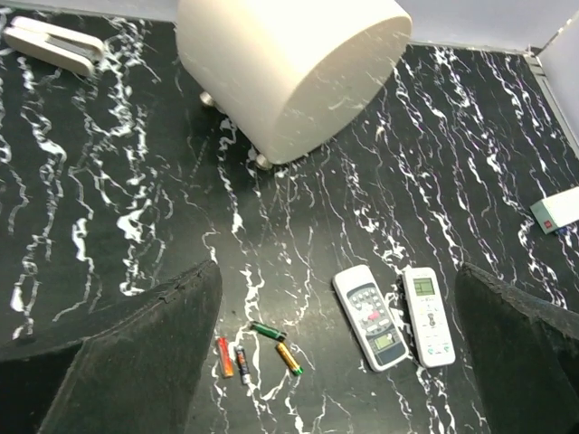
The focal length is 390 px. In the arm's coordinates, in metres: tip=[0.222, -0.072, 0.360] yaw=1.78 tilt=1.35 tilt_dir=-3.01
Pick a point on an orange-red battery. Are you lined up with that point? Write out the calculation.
Orange-red battery: pixel (226, 363)
Going straight down, the gripper lands at: (234, 364)
Error right in the picture ≈ -0.009 m
Error up in the picture ≈ 0.000 m
Picture right, in the arm's axes = (cos(yaw), sin(yaw)) = (cos(1.78), sin(1.78)) = (-0.208, 0.978)
Picture up, in the arm's axes = (-sin(yaw), cos(yaw)) = (-0.978, -0.208)
Move = error right × picture right + error up × picture up = -0.009 × (-0.208, 0.978) + 0.000 × (-0.978, -0.208) = (0.002, -0.009) m
New position = tip + move = (0.222, -0.072) + (0.002, -0.009) = (0.224, -0.081) m
Distance to move = √(0.002² + (-0.009)²) = 0.009 m
Lined up (within 0.02 m)? 0.009 < 0.02, so yes
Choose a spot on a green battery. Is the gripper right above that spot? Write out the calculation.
Green battery: pixel (266, 330)
Going straight down, the gripper lands at: (234, 364)
Error right in the picture ≈ 0.032 m
Error up in the picture ≈ 0.039 m
Picture right, in the arm's axes = (cos(yaw), sin(yaw)) = (cos(1.78), sin(1.78)) = (-0.208, 0.978)
Picture up, in the arm's axes = (-sin(yaw), cos(yaw)) = (-0.978, -0.208)
Move = error right × picture right + error up × picture up = 0.032 × (-0.208, 0.978) + 0.039 × (-0.978, -0.208) = (-0.045, 0.023) m
New position = tip + move = (0.222, -0.072) + (-0.045, 0.023) = (0.177, -0.049) m
Distance to move = √((-0.045)² + 0.023²) = 0.051 m
Lined up (within 0.02 m)? 0.051 ≥ 0.02, so no
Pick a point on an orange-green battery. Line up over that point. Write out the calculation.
Orange-green battery: pixel (281, 348)
Going straight down, the gripper lands at: (234, 364)
Error right in the picture ≈ 0.052 m
Error up in the picture ≈ 0.020 m
Picture right, in the arm's axes = (cos(yaw), sin(yaw)) = (cos(1.78), sin(1.78)) = (-0.208, 0.978)
Picture up, in the arm's axes = (-sin(yaw), cos(yaw)) = (-0.978, -0.208)
Move = error right × picture right + error up × picture up = 0.052 × (-0.208, 0.978) + 0.020 × (-0.978, -0.208) = (-0.030, 0.047) m
New position = tip + move = (0.222, -0.072) + (-0.030, 0.047) = (0.192, -0.025) m
Distance to move = √((-0.030)² + 0.047²) = 0.056 m
Lined up already (within 0.02 m)? 0.056 ≥ 0.02, so no
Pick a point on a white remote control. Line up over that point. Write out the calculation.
White remote control: pixel (377, 334)
Going straight down, the gripper lands at: (234, 364)
Error right in the picture ≈ 0.171 m
Error up in the picture ≈ 0.041 m
Picture right, in the arm's axes = (cos(yaw), sin(yaw)) = (cos(1.78), sin(1.78)) = (-0.208, 0.978)
Picture up, in the arm's axes = (-sin(yaw), cos(yaw)) = (-0.978, -0.208)
Move = error right × picture right + error up × picture up = 0.171 × (-0.208, 0.978) + 0.041 × (-0.978, -0.208) = (-0.076, 0.159) m
New position = tip + move = (0.222, -0.072) + (-0.076, 0.159) = (0.146, 0.087) m
Distance to move = √((-0.076)² + 0.159²) = 0.176 m
Lined up already (within 0.02 m)? 0.176 ≥ 0.02, so no
